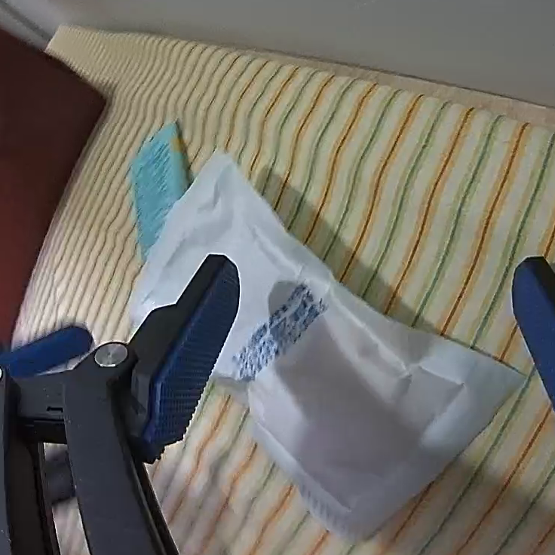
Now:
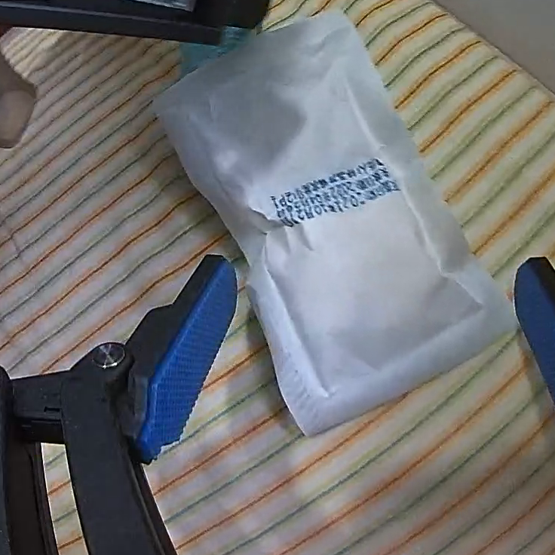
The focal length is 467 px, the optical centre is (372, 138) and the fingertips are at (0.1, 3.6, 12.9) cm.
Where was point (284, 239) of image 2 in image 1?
[256, 392]
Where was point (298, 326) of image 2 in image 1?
[300, 463]
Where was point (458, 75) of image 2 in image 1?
[363, 139]
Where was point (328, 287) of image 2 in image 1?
[304, 424]
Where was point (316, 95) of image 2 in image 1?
[233, 245]
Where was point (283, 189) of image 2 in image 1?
[239, 346]
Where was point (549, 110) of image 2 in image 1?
[469, 124]
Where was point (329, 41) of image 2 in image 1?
[219, 188]
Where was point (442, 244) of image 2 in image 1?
[396, 342]
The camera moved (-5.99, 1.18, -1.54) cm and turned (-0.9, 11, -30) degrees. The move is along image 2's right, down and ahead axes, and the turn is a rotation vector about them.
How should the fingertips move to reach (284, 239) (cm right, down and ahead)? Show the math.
In image 1: (256, 392)
Lens distortion: too large to triangulate
Estimated depth ≈ 11.7 cm
Right of the camera = (x − centre x) × depth / focal length = (284 − 372) × 11.7 / 467 = -2.2 cm
Down from the camera = (y − centre y) × depth / focal length = (239 − 138) × 11.7 / 467 = 2.5 cm
Offset = (right, down, depth) − fingertips = (-2.2, 2.5, 11.7) − (0.1, 3.6, 12.9) = (-2.3, -1.1, -1.2) cm
If I closed now, would that point be between the fingertips? maybe
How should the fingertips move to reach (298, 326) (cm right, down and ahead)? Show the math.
In image 1: (300, 463)
Lens distortion: too large to triangulate
Estimated depth ≈ 10.9 cm
Right of the camera ≈ -1.9 cm
Down from the camera ≈ 4.7 cm
Offset = (right, down, depth) − fingertips = (-1.9, 4.7, 10.9) − (0.1, 3.6, 12.9) = (-2.0, 1.1, -2.0) cm
If I closed now, would that point be between the fingertips? yes
